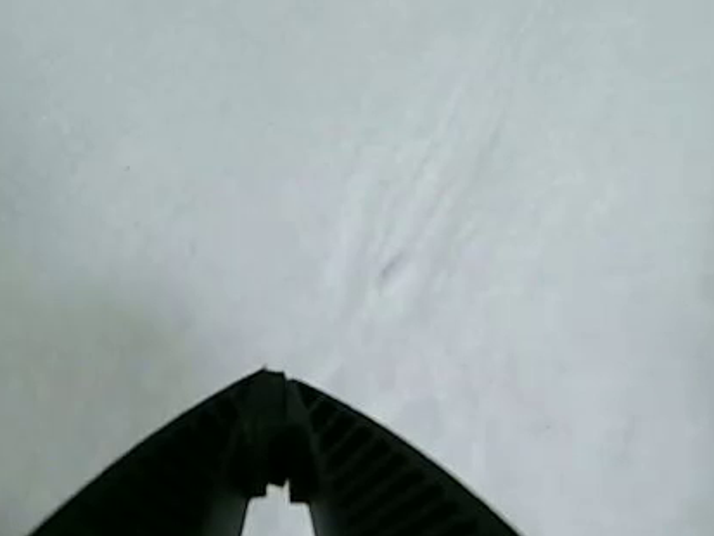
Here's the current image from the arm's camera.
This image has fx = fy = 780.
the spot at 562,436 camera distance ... 19.6 centimetres
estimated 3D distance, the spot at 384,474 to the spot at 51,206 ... 13.3 centimetres
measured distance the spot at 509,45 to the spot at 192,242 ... 11.6 centimetres
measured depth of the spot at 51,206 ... 20.0 centimetres
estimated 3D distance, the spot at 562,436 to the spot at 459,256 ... 5.3 centimetres
